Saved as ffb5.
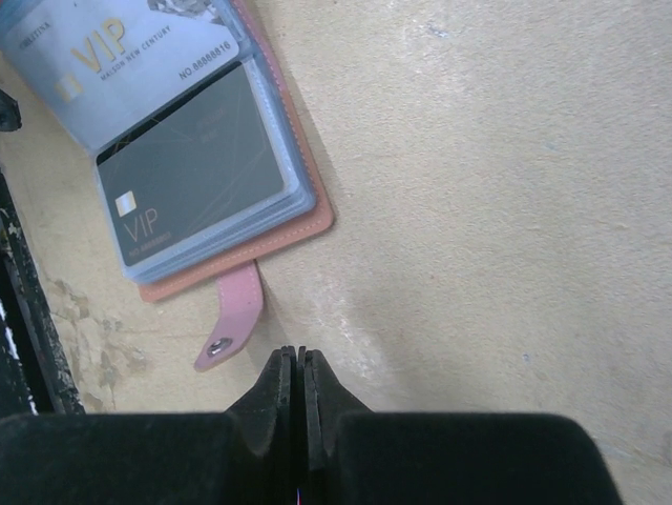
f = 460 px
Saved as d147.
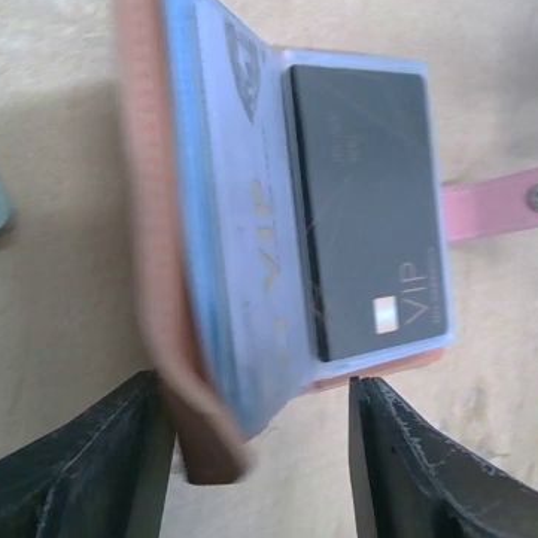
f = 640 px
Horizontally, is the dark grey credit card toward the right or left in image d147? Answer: right
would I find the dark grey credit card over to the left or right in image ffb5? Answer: left
